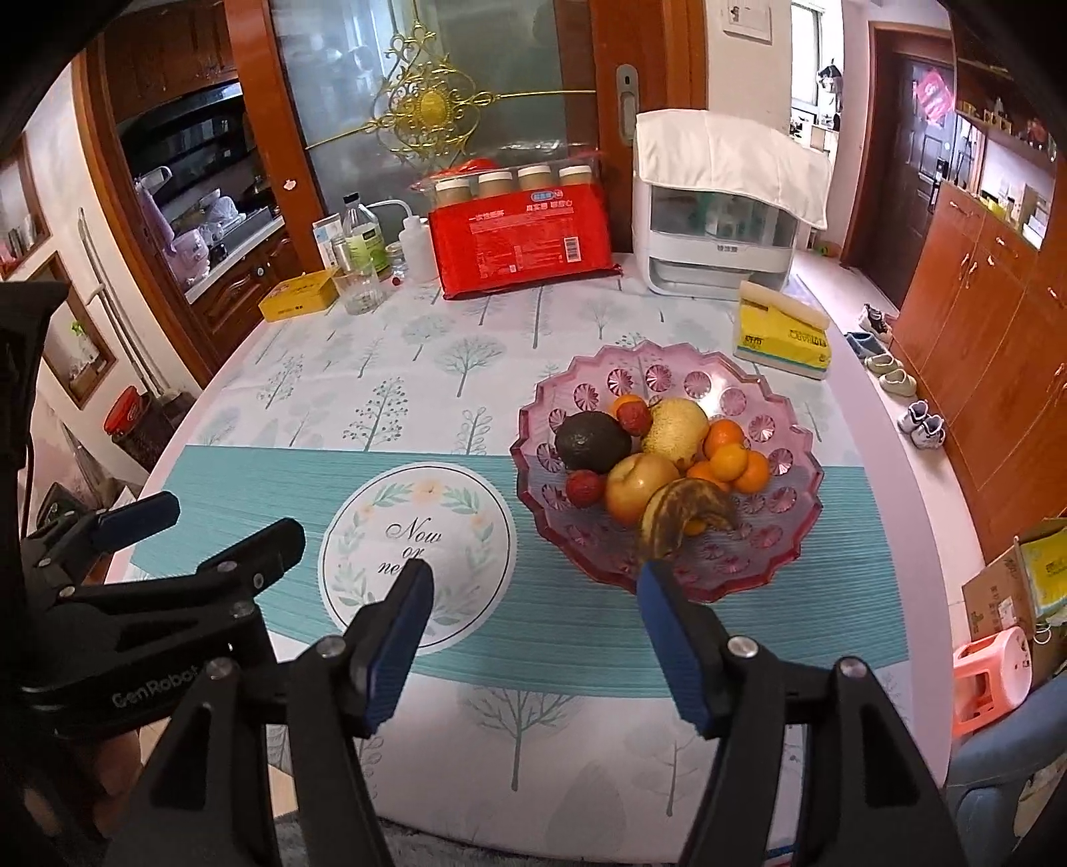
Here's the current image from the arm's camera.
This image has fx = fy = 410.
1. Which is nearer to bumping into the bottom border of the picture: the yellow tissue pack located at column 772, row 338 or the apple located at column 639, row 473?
the apple
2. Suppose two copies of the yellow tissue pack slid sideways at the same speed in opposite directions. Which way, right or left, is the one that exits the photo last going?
left
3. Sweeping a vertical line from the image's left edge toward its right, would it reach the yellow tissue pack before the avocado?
no
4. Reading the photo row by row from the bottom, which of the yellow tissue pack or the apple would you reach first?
the apple
